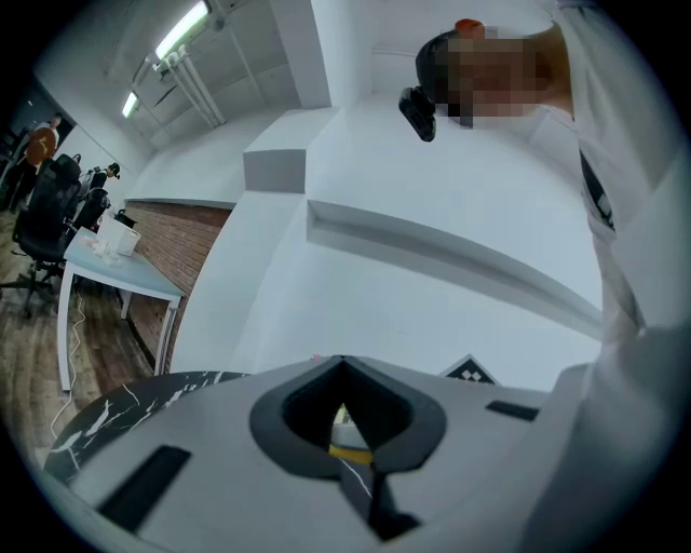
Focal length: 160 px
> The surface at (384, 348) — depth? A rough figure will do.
It's 64 cm away.
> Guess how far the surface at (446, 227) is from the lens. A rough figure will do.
I'd say 60 cm.
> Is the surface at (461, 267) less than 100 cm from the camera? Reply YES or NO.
YES
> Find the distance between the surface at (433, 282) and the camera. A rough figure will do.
I'd estimate 69 cm.
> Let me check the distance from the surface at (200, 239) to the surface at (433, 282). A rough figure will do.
I get 156 cm.
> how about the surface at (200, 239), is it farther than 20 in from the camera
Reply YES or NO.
YES
